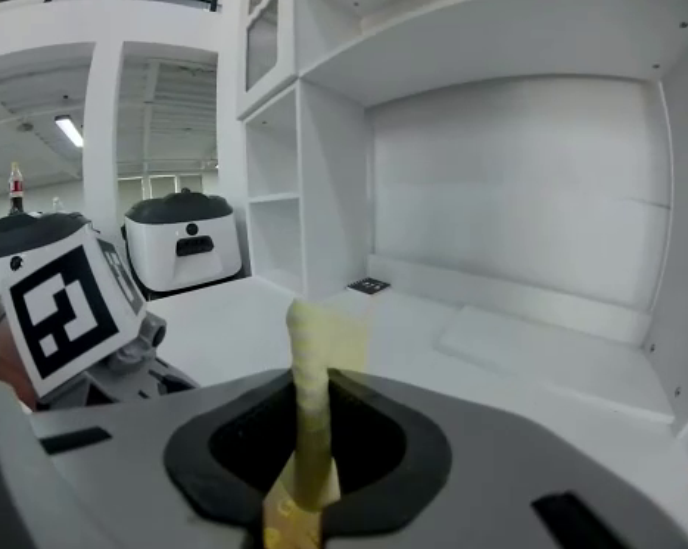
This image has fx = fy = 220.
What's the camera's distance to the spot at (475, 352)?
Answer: 31.6 centimeters
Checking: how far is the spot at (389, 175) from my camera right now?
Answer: 57.7 centimeters
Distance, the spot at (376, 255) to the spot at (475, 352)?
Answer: 38.4 centimeters
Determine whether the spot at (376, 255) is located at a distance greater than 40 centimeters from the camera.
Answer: yes
